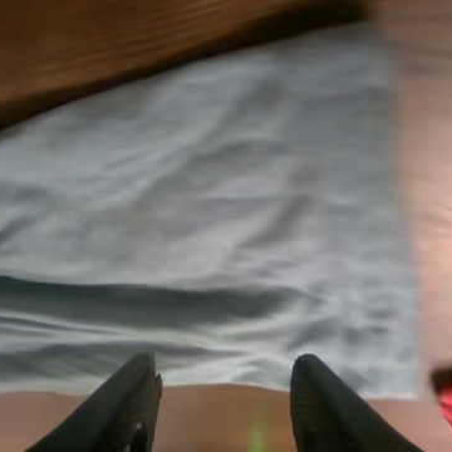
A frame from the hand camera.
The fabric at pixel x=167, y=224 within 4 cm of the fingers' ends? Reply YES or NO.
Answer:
NO.
